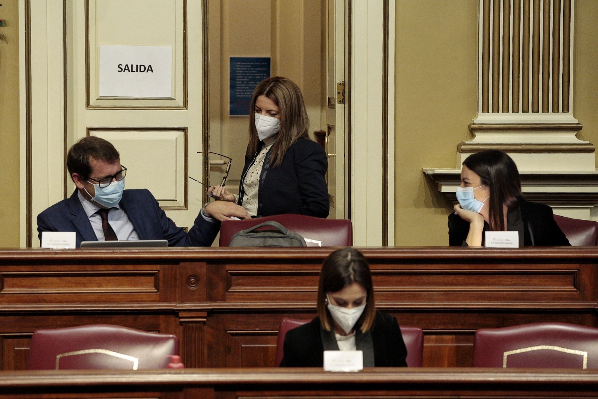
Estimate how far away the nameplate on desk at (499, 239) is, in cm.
569.9
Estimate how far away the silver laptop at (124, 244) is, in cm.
566.8
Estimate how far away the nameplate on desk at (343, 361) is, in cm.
328.1
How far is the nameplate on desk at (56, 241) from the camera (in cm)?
559.8
